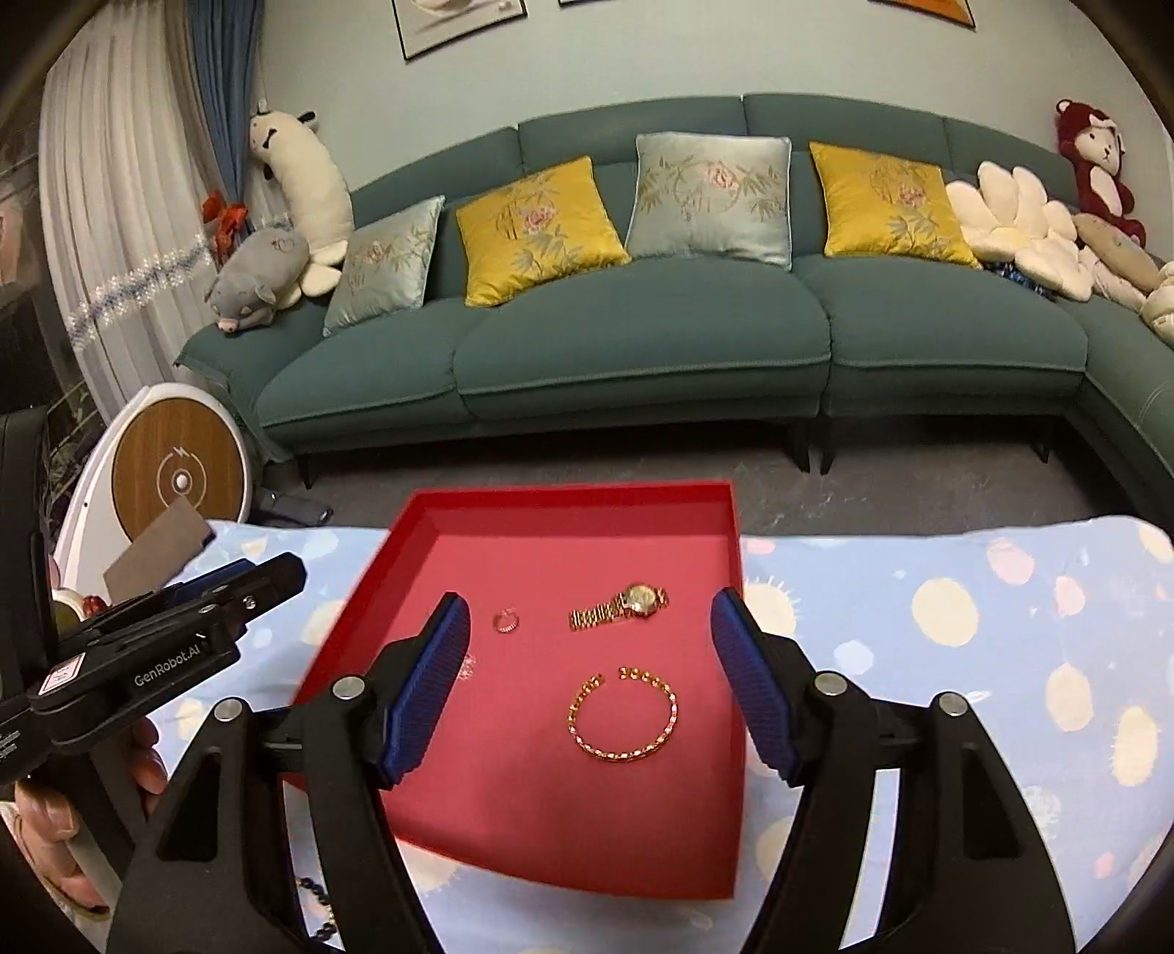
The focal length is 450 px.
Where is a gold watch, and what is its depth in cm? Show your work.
Position in the image: (621, 606)
Opposite edges: (569, 614), (667, 596)
Apparent size = √((667 − 569)² + (614 − 596)²) = 100 px
True size ≈ 6.3 cm
Distance = focal length × true size / apparent size = 450 × 6.3 / 100 = 28.4 cm
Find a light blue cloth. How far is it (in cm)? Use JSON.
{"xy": [954, 624], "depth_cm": 20.0}
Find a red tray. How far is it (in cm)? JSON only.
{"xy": [573, 503], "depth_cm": 31.8}
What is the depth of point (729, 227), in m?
0.910
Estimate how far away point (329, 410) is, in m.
0.949
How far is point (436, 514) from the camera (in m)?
0.351
